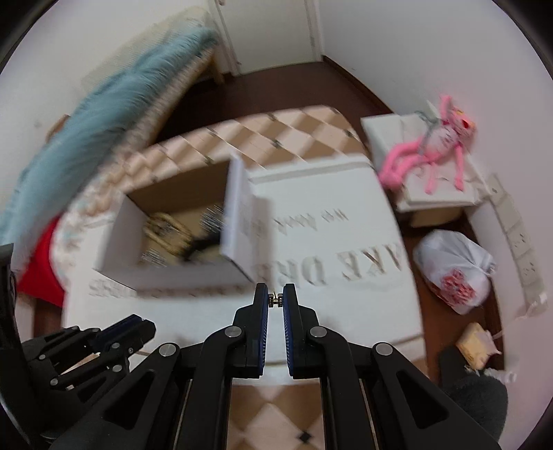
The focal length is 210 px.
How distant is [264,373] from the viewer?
17.0 centimetres

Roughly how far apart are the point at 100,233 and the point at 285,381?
0.40 m

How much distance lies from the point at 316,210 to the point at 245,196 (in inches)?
3.30

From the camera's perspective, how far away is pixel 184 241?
25.4 cm

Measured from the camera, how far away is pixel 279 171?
0.940 ft

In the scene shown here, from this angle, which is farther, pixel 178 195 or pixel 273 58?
pixel 273 58

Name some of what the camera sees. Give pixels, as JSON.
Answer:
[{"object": "tiny gold-toned stud", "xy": [275, 300]}]

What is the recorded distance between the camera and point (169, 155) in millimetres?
371

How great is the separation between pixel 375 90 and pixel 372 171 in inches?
46.52

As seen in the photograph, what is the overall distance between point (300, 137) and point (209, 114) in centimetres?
137.1

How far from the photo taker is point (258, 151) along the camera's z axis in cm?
31.6

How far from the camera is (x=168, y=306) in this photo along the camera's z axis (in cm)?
21.9

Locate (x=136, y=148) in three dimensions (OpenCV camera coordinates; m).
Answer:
(-0.432, -0.271, 0.521)

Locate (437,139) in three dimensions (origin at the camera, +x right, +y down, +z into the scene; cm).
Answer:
(52.4, -30.8, 48.6)

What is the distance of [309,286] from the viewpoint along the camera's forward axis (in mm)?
205

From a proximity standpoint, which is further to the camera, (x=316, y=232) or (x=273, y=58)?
(x=273, y=58)

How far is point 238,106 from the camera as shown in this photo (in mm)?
1315

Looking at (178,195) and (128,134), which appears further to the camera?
(128,134)
